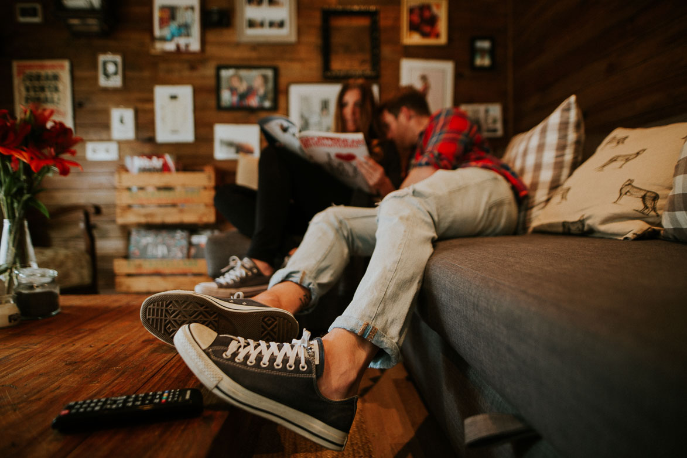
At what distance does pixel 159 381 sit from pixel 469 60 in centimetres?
248

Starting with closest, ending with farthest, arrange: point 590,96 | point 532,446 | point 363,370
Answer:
point 532,446 < point 363,370 < point 590,96

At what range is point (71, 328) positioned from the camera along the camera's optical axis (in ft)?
2.40

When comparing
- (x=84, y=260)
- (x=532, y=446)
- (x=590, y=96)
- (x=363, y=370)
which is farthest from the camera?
(x=84, y=260)

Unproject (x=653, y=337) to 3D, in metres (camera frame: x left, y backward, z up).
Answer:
(-0.26, -0.26, -0.09)

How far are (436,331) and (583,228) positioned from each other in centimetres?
52

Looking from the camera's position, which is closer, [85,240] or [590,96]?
[590,96]

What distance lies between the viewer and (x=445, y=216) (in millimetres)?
792

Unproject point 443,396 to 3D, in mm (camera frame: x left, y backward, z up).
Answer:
(-211, -663, -353)

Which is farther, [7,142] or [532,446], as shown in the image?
[7,142]

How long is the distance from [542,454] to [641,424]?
18 cm

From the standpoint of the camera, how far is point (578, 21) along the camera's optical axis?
59.1 inches

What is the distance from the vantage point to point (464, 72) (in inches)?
86.1

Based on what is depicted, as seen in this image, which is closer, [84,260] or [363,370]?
[363,370]

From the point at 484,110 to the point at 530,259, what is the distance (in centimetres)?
201

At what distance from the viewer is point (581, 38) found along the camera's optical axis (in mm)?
1488

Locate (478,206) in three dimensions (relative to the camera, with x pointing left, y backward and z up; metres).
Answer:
(-0.37, -0.85, 0.06)

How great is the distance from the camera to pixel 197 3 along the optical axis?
2.07 m

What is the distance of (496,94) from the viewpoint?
86.7 inches

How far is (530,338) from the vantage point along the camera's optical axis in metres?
0.33

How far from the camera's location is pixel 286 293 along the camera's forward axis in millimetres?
774

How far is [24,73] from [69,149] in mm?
1949

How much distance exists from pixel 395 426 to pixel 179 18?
102 inches
